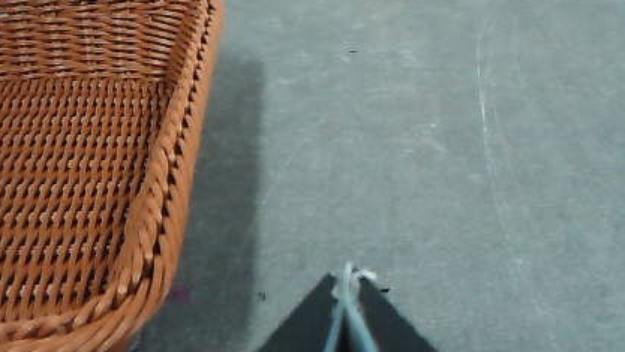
What's the lateral misalignment of the basket at column 27, row 162 relative to the jaws? (Unit: centimeters) Roughly is fine. Answer: 17 left
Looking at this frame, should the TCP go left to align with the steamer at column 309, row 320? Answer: no steamer in view
